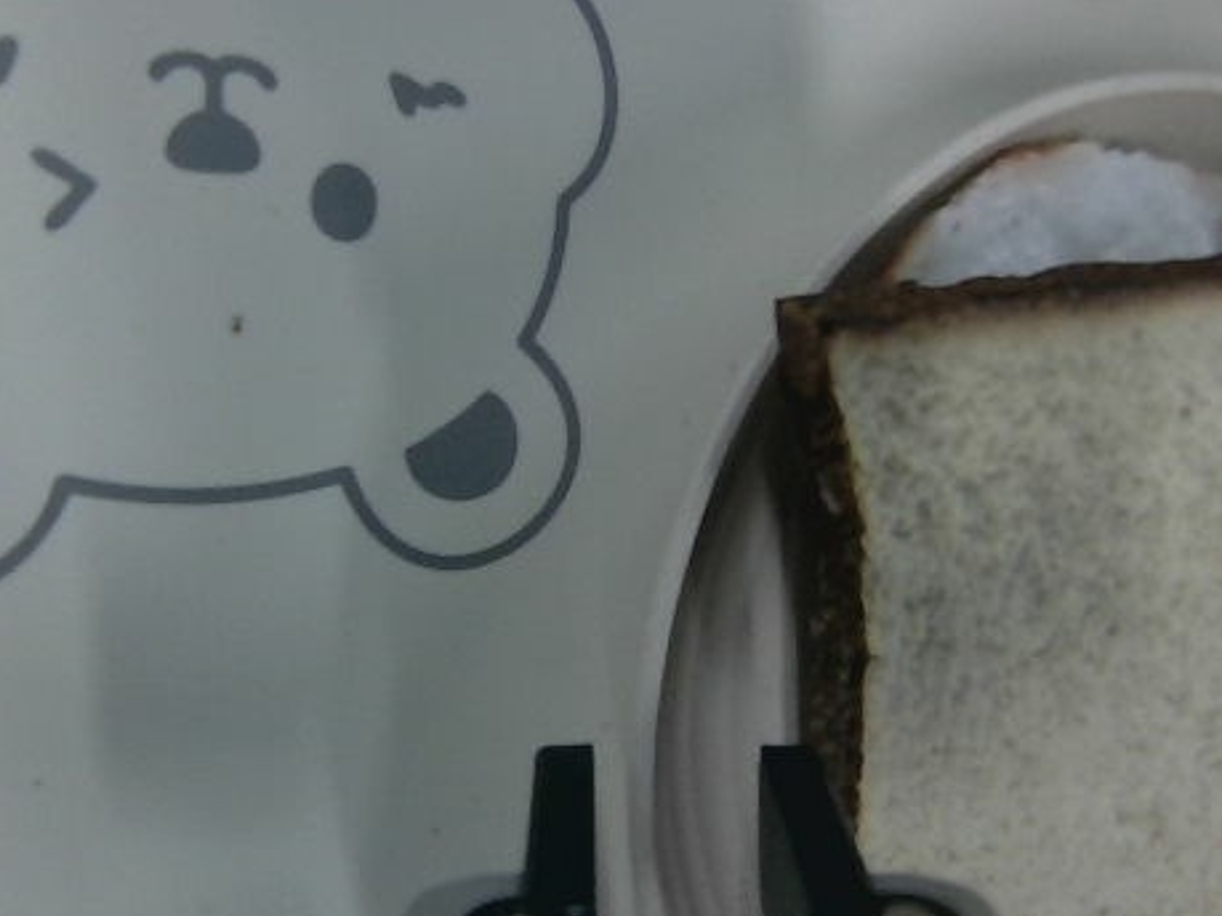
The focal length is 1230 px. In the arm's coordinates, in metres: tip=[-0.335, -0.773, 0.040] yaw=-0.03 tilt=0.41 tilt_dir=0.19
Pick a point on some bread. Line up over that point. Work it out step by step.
Bread: pixel (1135, 651)
Going straight down, the gripper lands at: (573, 751)
Offset right in the picture ~ 0.075 m
Offset up in the picture ~ 0.016 m
Picture right, in the arm's axes = (cos(yaw), sin(yaw)) = (cos(-0.03), sin(-0.03)) = (1.000, -0.030)
Picture up, in the arm's axes = (-sin(yaw), cos(yaw)) = (0.030, 1.000)
Move = offset right * picture right + offset up * picture up = 0.075 * (1.000, -0.030) + 0.016 * (0.030, 1.000) = (0.075, 0.014) m
New position = tip + move = (-0.335, -0.773) + (0.075, 0.014) = (-0.260, -0.759) m
Length of the move = sqrt(0.075**2 + 0.014**2) = 0.076 m
Lined up to begin with (within 0.02 m)? 0.076 >= 0.02, so no
